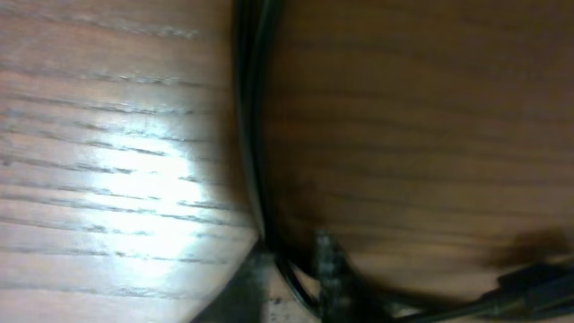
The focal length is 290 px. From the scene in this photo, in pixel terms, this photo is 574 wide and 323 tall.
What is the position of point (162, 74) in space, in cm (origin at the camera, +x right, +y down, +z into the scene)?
(-3.1, -2.2, 7.4)

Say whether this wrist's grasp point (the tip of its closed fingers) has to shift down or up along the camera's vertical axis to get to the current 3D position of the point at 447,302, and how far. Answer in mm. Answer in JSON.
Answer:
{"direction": "down", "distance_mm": 26}

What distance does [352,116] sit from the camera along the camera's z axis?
0.270 feet

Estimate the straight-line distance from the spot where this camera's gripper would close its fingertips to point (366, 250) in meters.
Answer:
0.032

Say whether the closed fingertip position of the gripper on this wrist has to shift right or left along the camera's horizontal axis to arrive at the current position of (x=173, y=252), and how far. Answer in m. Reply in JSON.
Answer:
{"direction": "left", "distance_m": 0.038}

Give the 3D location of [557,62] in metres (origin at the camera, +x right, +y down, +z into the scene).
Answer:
(0.077, -0.028, 0.082)

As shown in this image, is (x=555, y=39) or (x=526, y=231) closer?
(x=555, y=39)

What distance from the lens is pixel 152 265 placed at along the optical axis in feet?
0.329

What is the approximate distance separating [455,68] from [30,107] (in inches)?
4.44

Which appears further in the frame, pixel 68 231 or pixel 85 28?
pixel 68 231

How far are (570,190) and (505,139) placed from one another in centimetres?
3.9

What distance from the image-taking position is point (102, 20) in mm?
67

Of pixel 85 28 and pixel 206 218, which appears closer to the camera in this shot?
pixel 85 28

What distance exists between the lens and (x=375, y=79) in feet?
0.257

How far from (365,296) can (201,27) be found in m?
0.071

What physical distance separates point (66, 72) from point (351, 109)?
74mm

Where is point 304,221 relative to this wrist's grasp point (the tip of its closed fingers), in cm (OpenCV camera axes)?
(0.7, -1.5, 0.1)

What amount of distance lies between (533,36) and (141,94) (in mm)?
106

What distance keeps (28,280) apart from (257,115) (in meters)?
0.098

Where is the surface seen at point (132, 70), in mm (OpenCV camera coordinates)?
(-38, -23, 73)

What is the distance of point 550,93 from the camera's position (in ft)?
0.281

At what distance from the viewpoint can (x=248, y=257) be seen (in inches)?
3.08

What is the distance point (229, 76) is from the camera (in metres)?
0.076

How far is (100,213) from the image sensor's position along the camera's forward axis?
0.090 m

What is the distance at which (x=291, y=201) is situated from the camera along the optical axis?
0.302 ft
